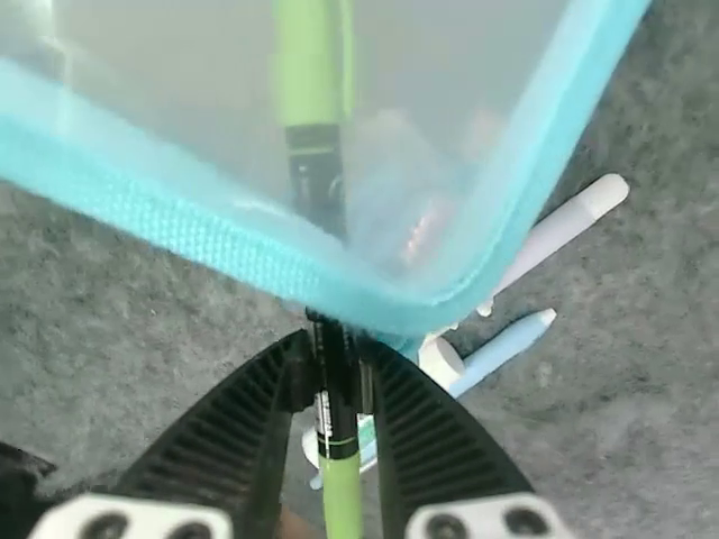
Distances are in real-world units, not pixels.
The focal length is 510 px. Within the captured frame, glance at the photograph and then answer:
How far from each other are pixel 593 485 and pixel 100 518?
24.9cm

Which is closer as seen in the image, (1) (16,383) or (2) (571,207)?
(2) (571,207)

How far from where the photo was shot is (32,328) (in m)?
0.22

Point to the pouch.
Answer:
(438, 125)

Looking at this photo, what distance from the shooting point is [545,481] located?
0.25 meters

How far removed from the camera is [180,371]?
22.8 cm

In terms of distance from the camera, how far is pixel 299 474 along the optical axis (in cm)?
25.7

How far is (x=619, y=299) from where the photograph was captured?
0.21 metres

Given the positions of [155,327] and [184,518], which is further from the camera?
[155,327]

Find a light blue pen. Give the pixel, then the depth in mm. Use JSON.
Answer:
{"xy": [504, 340], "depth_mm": 212}

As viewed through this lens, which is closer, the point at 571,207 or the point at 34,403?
the point at 571,207

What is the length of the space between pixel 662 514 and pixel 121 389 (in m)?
0.28

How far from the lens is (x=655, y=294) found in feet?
0.67

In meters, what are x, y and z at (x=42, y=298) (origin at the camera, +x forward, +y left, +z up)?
(0.211, 0.137, -0.012)

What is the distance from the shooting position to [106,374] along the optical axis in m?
0.23

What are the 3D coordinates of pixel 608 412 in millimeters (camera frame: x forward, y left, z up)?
(233, -109, -65)

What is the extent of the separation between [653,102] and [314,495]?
0.761 feet

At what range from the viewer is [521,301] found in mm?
207

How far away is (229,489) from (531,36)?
147 millimetres

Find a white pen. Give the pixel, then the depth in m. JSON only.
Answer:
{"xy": [567, 219], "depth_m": 0.183}
